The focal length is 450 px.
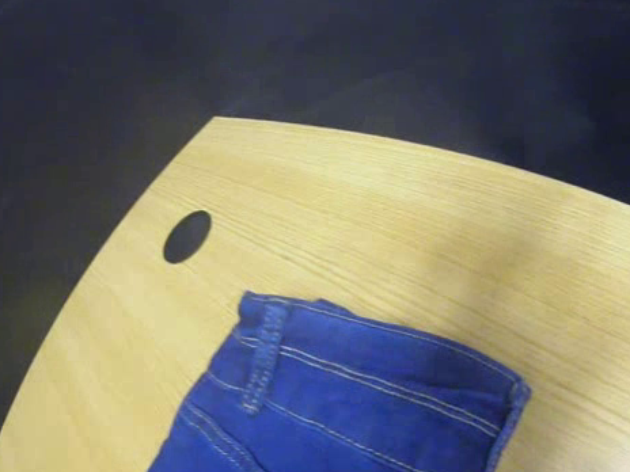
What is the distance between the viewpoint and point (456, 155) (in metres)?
0.266

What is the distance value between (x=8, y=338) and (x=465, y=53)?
0.659 metres

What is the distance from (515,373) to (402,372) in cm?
5.1

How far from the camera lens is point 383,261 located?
0.784ft

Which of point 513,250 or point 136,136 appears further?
point 136,136

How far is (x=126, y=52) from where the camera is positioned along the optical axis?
0.354 meters

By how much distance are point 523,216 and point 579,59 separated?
0.483 meters

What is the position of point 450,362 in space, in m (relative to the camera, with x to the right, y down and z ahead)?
(0.059, 0.061, 0.175)

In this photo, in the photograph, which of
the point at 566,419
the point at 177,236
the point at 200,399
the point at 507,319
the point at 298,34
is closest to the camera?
the point at 566,419

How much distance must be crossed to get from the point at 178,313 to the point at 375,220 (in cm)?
16.0

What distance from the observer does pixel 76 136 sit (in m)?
0.358

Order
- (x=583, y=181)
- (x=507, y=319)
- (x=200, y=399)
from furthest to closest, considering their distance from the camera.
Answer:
(x=583, y=181)
(x=200, y=399)
(x=507, y=319)

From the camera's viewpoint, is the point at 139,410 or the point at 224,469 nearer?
the point at 224,469

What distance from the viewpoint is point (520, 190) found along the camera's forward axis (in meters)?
0.225

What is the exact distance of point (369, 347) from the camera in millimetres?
199

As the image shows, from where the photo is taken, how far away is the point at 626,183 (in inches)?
24.50

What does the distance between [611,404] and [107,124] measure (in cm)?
45.0

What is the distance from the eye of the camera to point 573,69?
1.689 feet

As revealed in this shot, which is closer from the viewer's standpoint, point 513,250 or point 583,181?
point 513,250

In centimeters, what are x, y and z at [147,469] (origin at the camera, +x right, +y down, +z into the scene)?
(-11.3, 16.0, 22.4)

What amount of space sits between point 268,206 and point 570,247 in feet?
0.695

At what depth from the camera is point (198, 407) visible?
0.227 m

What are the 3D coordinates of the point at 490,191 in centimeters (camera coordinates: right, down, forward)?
(9.8, -3.2, 23.4)
